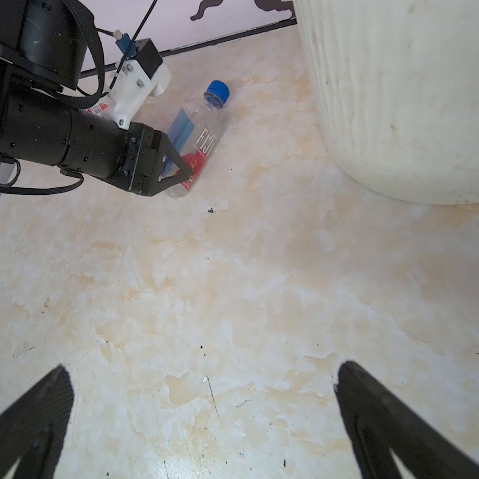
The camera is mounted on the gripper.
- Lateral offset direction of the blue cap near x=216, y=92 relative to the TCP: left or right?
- Right.
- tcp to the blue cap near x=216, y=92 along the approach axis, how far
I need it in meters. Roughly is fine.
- Approx. 0.36 meters.
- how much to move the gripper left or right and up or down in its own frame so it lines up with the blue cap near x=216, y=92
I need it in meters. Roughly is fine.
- 0.01 meters to the right, then 0.07 meters up.
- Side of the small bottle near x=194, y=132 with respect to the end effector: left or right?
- Left.
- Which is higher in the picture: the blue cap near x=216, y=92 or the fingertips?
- The blue cap near x=216, y=92.
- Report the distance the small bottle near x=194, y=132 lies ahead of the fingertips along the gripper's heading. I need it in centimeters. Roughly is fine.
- Approx. 33 centimeters.
